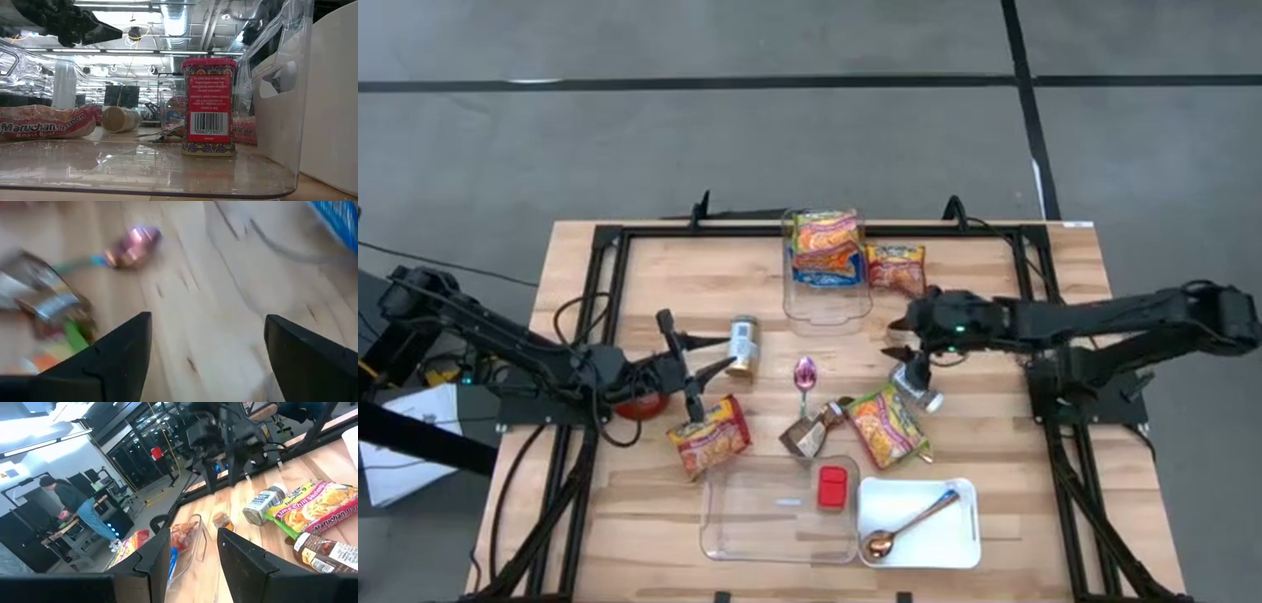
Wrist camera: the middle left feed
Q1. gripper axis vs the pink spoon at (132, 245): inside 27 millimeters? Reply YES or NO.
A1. NO

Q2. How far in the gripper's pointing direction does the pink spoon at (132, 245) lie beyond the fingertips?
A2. About 16.5 centimeters

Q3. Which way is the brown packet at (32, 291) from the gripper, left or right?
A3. Left

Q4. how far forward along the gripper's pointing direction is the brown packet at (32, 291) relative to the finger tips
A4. About 12.1 centimeters

